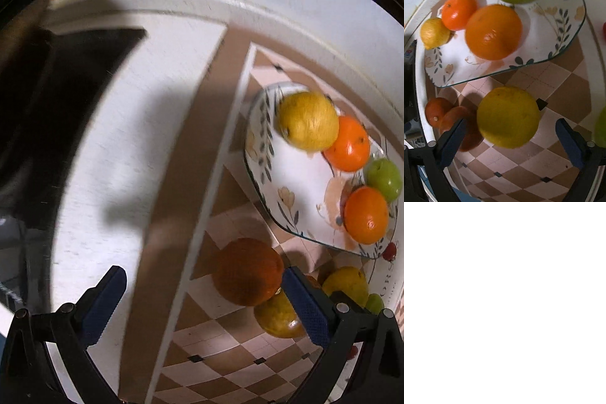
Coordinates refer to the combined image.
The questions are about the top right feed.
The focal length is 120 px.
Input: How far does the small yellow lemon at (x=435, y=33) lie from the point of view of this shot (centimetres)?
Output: Around 14.1 cm.
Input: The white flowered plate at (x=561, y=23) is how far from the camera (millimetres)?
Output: Around 107 mm.
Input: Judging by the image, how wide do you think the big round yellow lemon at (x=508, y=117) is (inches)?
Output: Around 2.2 in.
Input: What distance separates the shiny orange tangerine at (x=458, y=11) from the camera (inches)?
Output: Around 4.7 in.
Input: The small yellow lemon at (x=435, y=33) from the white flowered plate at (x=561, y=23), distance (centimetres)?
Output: Around 17.5 cm.
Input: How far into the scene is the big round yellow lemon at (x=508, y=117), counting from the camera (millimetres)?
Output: Around 89 mm.
